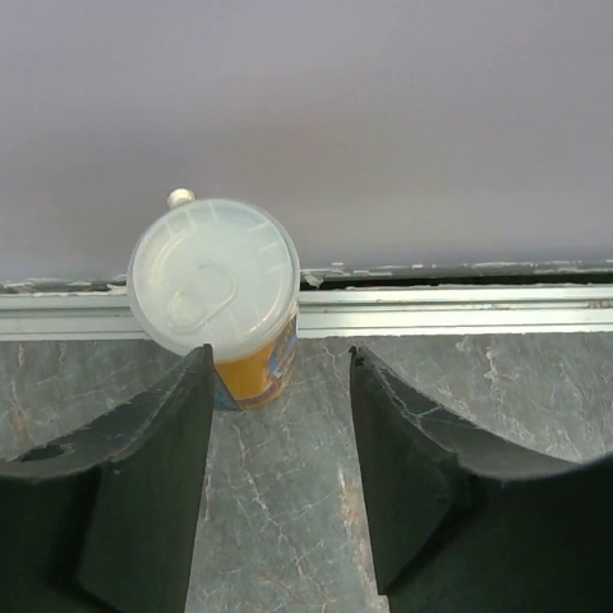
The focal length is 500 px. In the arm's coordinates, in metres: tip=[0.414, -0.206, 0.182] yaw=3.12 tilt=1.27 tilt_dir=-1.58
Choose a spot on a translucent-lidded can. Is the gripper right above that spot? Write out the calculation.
Translucent-lidded can: pixel (215, 267)
Where the gripper would land: (294, 439)
Gap right in the image ≈ -0.026 m
Gap up in the image ≈ 0.044 m
Image right, in the arm's axes = (cos(yaw), sin(yaw)) = (cos(3.12), sin(3.12)) = (-1.000, 0.022)
Image up, in the arm's axes = (-sin(yaw), cos(yaw)) = (-0.022, -1.000)
Move = gap right × image right + gap up × image up = -0.026 × (-1.000, 0.022) + 0.044 × (-0.022, -1.000) = (0.025, -0.045) m
Target = tip + move = (0.414, -0.206) + (0.025, -0.045) = (0.439, -0.251) m
Length of the move = √(0.025² + (-0.045)²) = 0.051 m
Lined up (within 0.02 m)? 0.051 ≥ 0.02, so no
